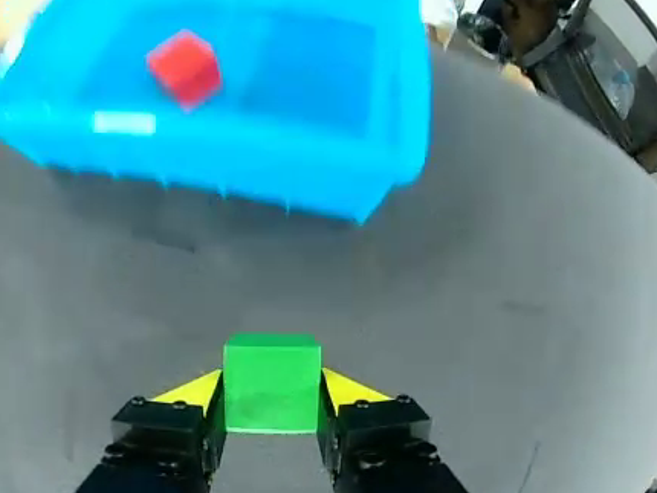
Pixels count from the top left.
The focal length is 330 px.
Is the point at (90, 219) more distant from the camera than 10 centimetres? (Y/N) Y
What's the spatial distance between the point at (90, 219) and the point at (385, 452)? around 18.4 centimetres
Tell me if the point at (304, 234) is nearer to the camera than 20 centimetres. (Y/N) Y
